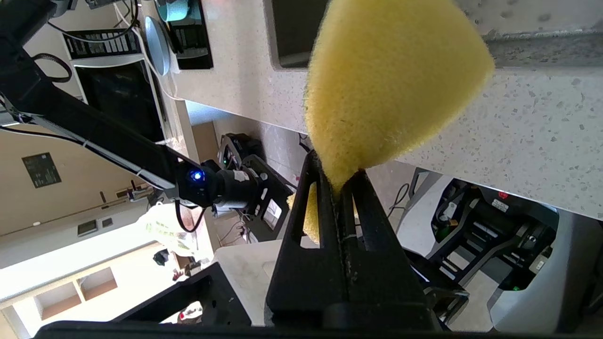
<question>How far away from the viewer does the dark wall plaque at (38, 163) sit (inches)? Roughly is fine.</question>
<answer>107</answer>
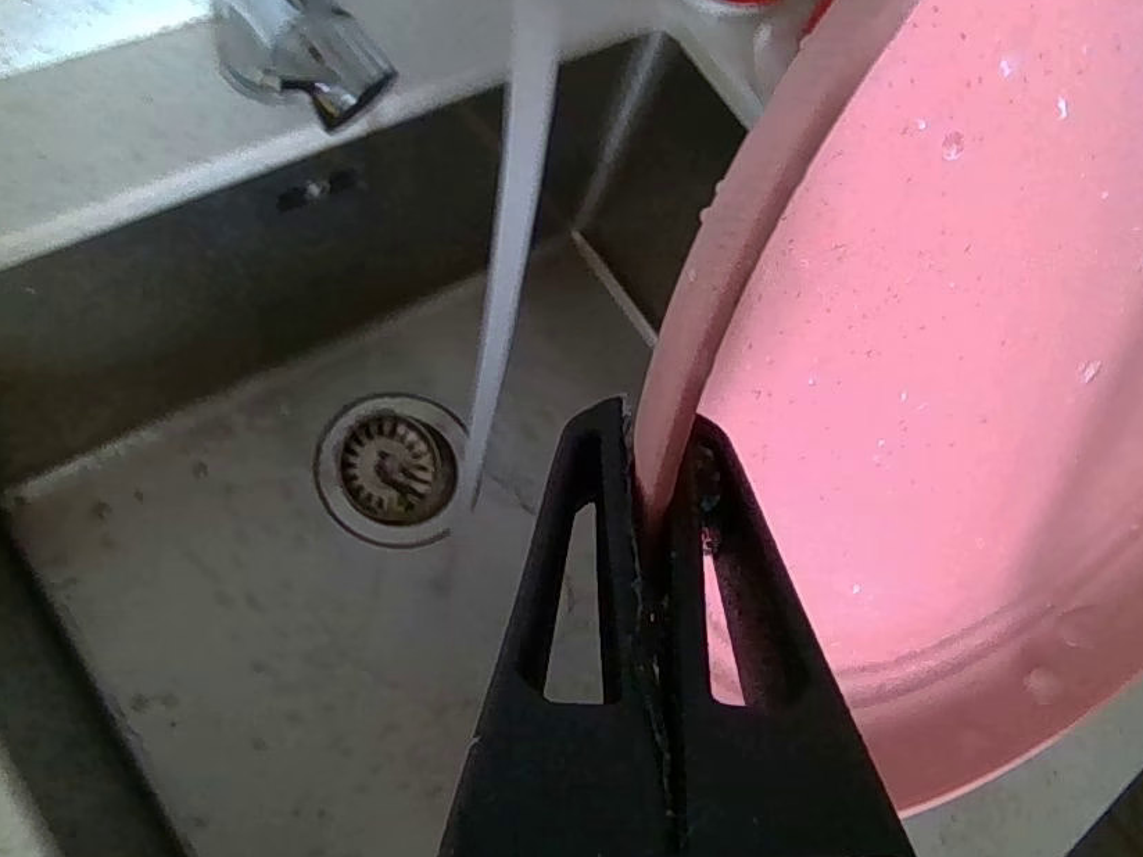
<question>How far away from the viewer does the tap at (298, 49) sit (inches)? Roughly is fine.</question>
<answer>14</answer>
